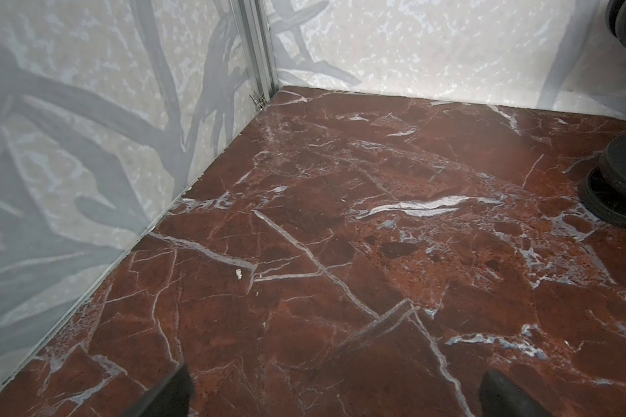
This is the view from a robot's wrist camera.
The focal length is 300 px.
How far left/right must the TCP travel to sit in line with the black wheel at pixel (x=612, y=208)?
right: 8.5 inches
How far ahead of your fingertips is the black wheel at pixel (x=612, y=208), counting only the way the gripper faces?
5.7 inches
